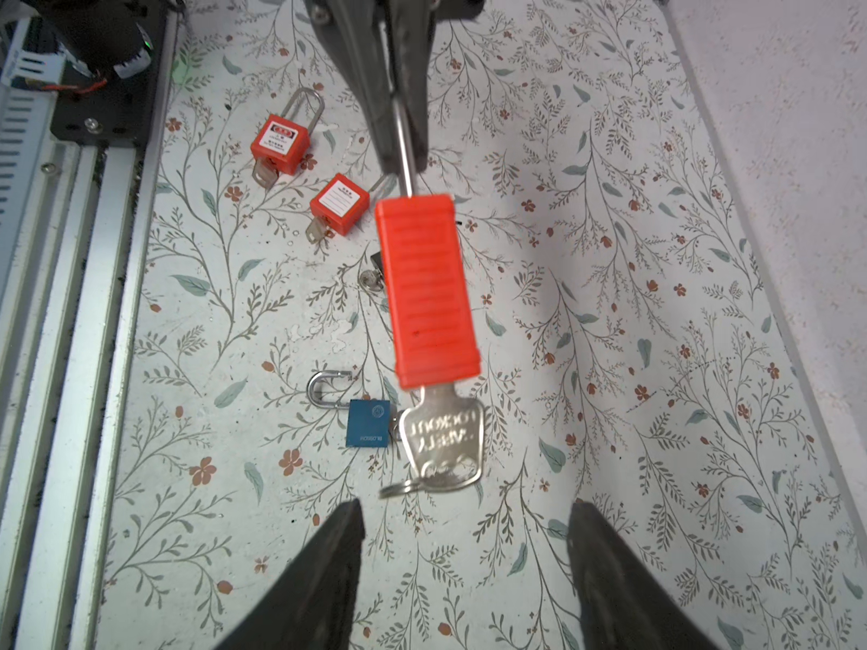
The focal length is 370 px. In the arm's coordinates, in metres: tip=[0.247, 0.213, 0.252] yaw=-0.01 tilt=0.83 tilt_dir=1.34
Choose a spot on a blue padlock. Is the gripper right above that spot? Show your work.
Blue padlock: at (368, 411)
Spot straight below the gripper: (398, 473)
Error right in the image ~ -0.028 m
Error up in the image ~ 0.047 m
Image right, in the arm's axes = (cos(yaw), sin(yaw)) = (cos(-0.01), sin(-0.01)) = (1.000, -0.010)
Image up, in the arm's axes = (-sin(yaw), cos(yaw)) = (0.010, 1.000)
Move = error right * image right + error up * image up = -0.028 * (1.000, -0.010) + 0.047 * (0.010, 1.000) = (-0.028, 0.047) m
Target = tip + move = (0.247, 0.213) + (-0.028, 0.047) = (0.219, 0.260) m
Distance to move = sqrt((-0.028)**2 + 0.047**2) = 0.055 m
Lined up (within 0.02 m)? 0.055 >= 0.02, so no
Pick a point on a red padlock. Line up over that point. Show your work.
Red padlock: at (281, 143)
Spot straight below the gripper: (398, 473)
Error right in the image ~ -0.131 m
Error up in the image ~ 0.289 m
Image right, in the arm's axes = (cos(yaw), sin(yaw)) = (cos(-0.01), sin(-0.01)) = (1.000, -0.010)
Image up, in the arm's axes = (-sin(yaw), cos(yaw)) = (0.010, 1.000)
Move = error right * image right + error up * image up = -0.131 * (1.000, -0.010) + 0.289 * (0.010, 1.000) = (-0.128, 0.290) m
Target = tip + move = (0.247, 0.213) + (-0.128, 0.290) = (0.119, 0.503) m
Distance to move = sqrt((-0.128)**2 + 0.290**2) = 0.317 m
Lined up before the move (within 0.02 m)? 0.317 >= 0.02, so no
